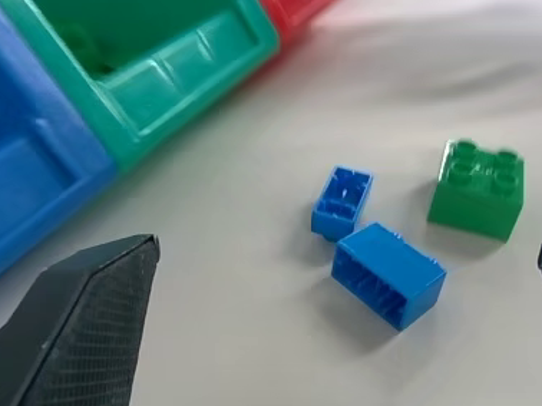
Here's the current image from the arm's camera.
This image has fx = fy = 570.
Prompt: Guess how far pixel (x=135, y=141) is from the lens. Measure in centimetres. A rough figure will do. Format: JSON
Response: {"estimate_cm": 20}

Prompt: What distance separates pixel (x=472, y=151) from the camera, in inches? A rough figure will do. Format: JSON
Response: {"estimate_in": 9}

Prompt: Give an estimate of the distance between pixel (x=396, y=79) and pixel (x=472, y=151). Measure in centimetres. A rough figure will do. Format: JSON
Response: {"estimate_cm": 10}

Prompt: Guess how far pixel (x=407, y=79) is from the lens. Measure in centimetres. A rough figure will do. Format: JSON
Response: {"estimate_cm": 32}

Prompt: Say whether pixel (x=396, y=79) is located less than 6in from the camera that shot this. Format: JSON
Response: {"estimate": false}

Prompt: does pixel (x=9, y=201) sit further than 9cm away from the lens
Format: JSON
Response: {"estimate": true}

